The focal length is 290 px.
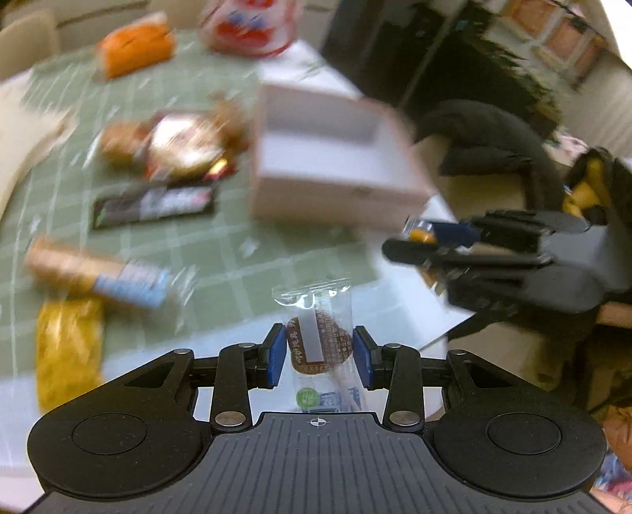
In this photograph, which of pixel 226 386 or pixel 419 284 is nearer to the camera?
pixel 226 386

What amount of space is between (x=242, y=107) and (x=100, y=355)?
15.43 inches

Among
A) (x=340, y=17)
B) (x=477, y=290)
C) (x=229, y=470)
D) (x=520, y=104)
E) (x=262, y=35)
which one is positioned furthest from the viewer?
(x=340, y=17)

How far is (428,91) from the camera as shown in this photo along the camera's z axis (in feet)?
6.560

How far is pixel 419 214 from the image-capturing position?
1.136 ft

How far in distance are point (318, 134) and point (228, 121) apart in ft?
0.466

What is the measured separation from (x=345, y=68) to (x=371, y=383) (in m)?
3.075

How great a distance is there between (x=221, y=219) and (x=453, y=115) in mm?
642

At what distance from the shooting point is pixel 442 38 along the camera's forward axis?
1655mm

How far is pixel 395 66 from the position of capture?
1.920 metres

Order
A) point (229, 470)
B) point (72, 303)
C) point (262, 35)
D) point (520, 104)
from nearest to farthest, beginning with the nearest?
point (229, 470)
point (72, 303)
point (262, 35)
point (520, 104)

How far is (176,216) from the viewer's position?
282 millimetres

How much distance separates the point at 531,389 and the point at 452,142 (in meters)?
0.732

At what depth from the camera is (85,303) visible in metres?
0.191

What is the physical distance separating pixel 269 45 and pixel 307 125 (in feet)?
0.909

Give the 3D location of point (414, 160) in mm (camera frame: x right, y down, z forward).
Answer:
(126, -130, 353)

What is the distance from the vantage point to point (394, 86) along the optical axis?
2.107 m

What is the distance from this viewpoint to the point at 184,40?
50.6 centimetres

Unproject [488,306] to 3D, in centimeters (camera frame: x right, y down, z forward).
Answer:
(8.4, 2.2, 12.7)

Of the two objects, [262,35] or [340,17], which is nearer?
[262,35]

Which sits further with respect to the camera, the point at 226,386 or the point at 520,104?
the point at 520,104

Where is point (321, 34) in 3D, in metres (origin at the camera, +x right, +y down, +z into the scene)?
(0.023, -1.195, 1.223)

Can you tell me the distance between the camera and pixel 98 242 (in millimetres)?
239
